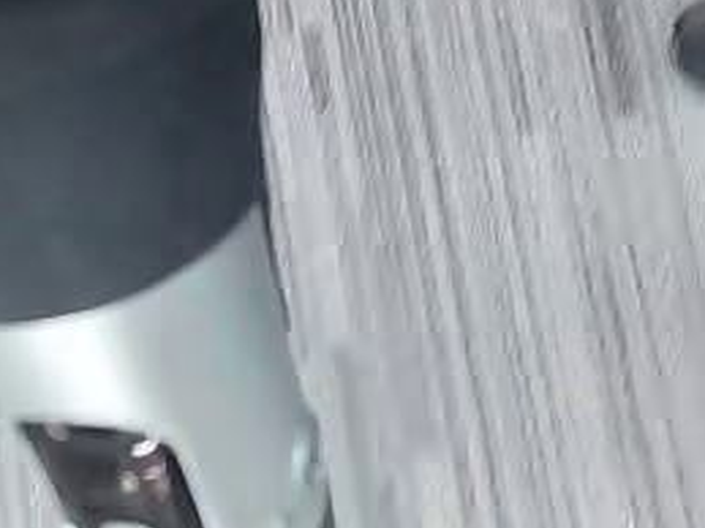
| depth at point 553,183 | 57.7 centimetres |
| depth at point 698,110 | 55.0 centimetres |
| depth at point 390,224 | 60.9 centimetres |
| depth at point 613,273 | 57.2 centimetres |
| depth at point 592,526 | 58.8 centimetres |
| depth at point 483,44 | 58.3 centimetres |
